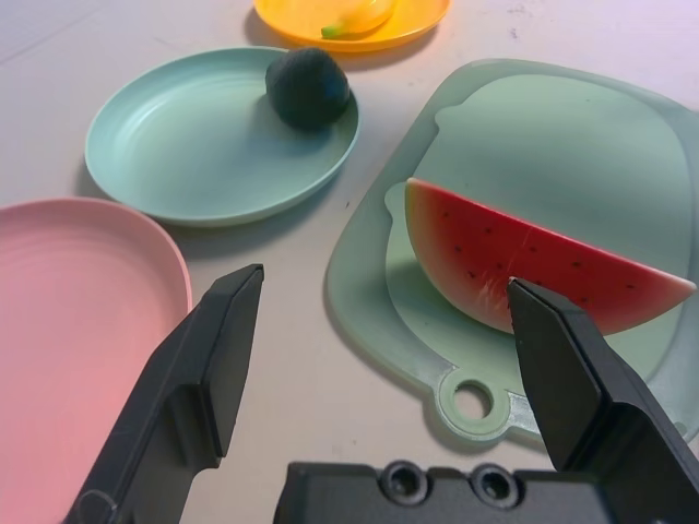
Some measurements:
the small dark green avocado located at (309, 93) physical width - 0.057 metres
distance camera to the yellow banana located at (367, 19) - 0.437 metres
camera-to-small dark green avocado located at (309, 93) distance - 0.313 metres
